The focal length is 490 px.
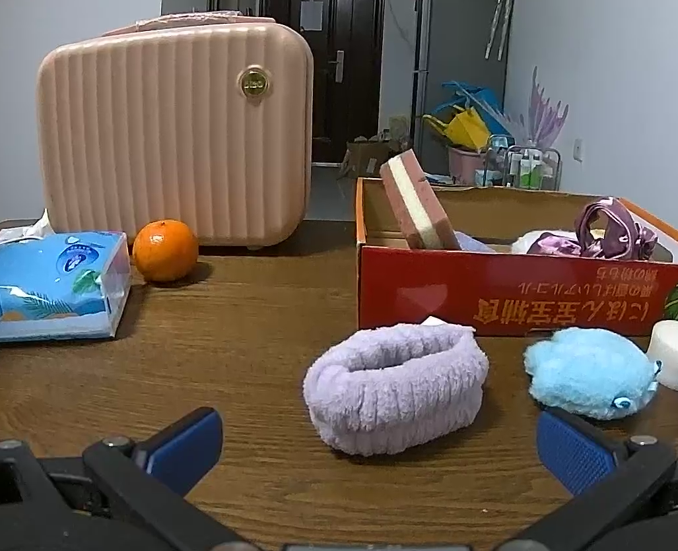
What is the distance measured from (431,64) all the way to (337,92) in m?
1.96

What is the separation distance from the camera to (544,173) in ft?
6.43

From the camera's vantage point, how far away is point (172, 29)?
0.43 m

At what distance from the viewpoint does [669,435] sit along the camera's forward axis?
0.25 m

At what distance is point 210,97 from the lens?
45.0 centimetres

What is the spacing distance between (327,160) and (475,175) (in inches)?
103.21

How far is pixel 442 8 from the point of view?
266.3cm

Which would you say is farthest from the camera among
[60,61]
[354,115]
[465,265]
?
[354,115]

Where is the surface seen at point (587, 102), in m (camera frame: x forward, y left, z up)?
(1.675, -0.956, 0.689)

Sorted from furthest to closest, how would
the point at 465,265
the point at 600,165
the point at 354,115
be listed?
the point at 354,115
the point at 600,165
the point at 465,265

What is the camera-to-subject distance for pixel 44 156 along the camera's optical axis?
47.1 cm

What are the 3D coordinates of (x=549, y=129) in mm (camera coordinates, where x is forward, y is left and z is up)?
(2099, -975, 695)

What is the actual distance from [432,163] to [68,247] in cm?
291.5

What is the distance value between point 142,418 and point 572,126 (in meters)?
2.02

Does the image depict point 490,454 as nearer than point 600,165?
Yes

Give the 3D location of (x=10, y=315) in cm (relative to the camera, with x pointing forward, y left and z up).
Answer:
(32.2, 25.7, -2.9)

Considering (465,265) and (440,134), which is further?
(440,134)

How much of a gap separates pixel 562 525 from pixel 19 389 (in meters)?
0.35

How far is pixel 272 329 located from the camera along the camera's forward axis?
14.95 inches

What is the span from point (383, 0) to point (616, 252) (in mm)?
4686

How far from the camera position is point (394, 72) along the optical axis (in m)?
4.51

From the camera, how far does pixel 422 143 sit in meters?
3.06

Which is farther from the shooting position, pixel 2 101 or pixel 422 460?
pixel 2 101
